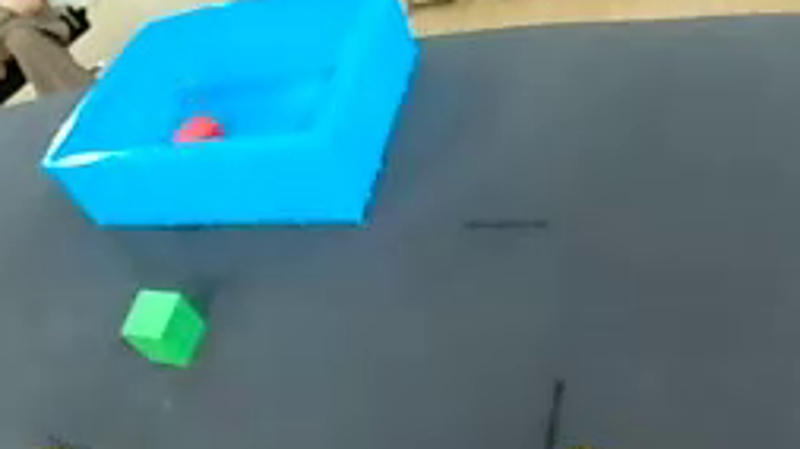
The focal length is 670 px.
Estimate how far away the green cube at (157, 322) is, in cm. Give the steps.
True span ≈ 4.5 cm
Endpoints: (129, 308), (200, 343)
Apparent span = √((200 − 129)² + (343 − 308)²) = 79 px
Depth = focal length × true span / apparent span = 670 × 4.5 / 79 = 38.2 cm
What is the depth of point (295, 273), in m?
0.382
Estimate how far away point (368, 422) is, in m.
0.302
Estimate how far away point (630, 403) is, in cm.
25.8
